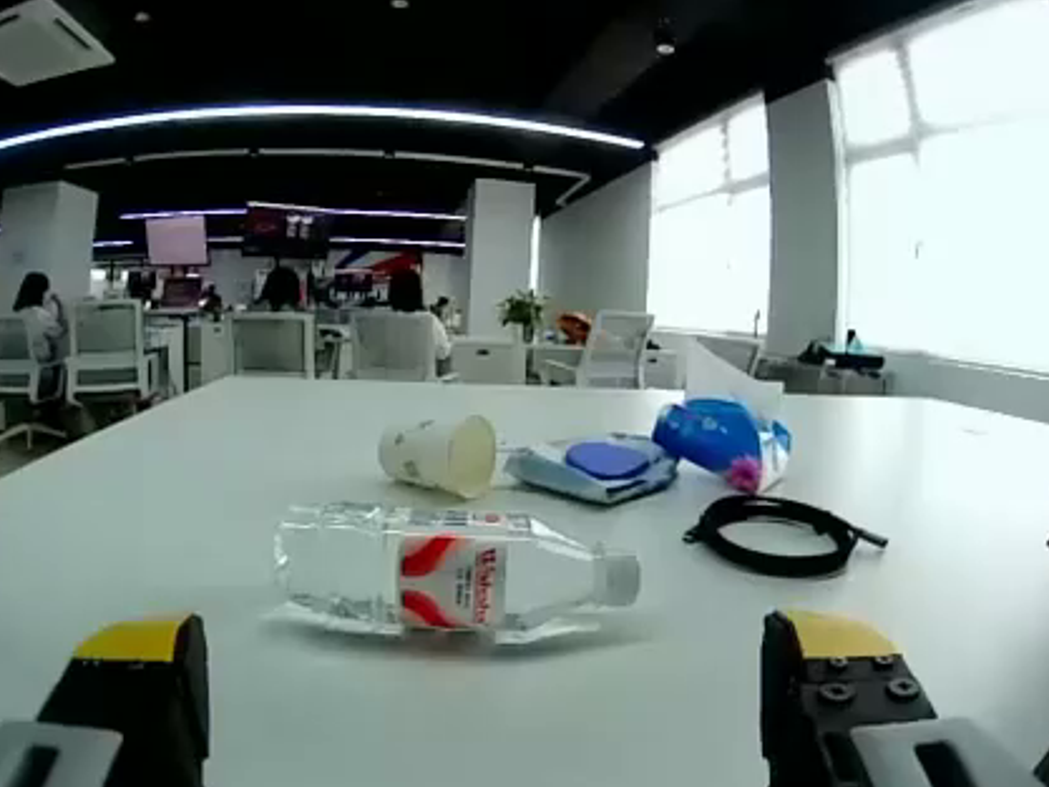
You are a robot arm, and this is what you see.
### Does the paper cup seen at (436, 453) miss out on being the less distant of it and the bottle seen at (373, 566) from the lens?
yes

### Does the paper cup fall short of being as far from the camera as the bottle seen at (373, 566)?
no

